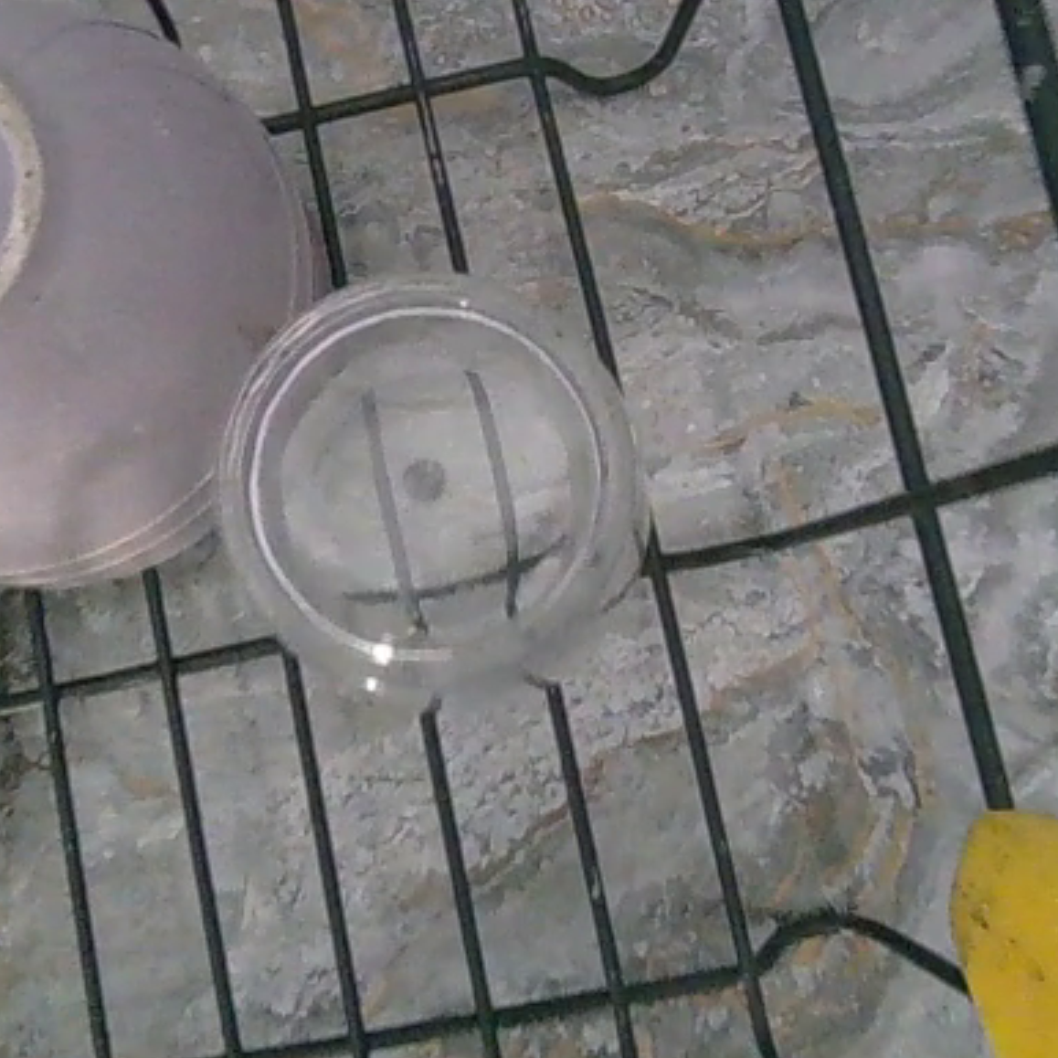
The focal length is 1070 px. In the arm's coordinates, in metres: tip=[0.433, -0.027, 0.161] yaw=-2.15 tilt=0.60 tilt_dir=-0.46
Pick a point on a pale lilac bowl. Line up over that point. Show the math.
Pale lilac bowl: at (12, 248)
Where the gripper would land: (508, 730)
Offset right in the image ~ -0.069 m
Offset up in the image ~ 0.080 m
Image right, in the arm's axes = (cos(yaw), sin(yaw)) = (cos(-2.15), sin(-2.15)) = (-0.547, -0.837)
Image up, in the arm's axes = (-sin(yaw), cos(yaw)) = (0.837, -0.547)
Move = offset right * image right + offset up * image up = -0.069 * (-0.547, -0.837) + 0.080 * (0.837, -0.547) = (0.105, 0.014) m
Goal = tip + move = (0.433, -0.027) + (0.105, 0.014) = (0.538, -0.013) m
Distance to move = sqrt(0.105**2 + 0.014**2) = 0.106 m
Lined up to begin with (within 0.02 m)? 0.106 >= 0.02, so no
